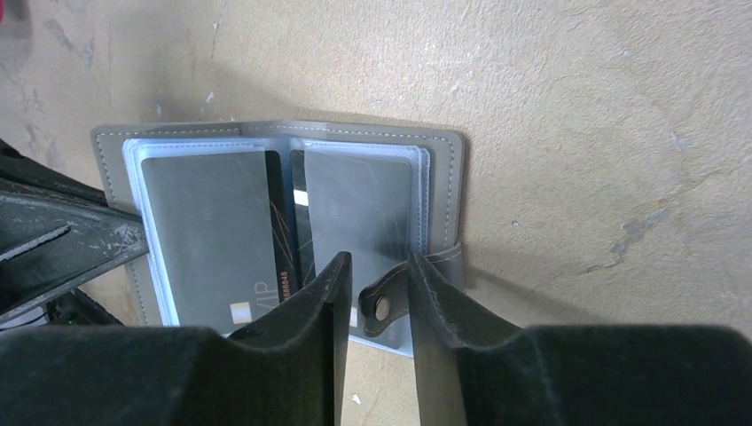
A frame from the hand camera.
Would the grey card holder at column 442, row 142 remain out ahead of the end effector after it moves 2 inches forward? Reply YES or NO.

NO.

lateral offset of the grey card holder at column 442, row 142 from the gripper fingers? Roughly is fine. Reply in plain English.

That's 1 inch right.

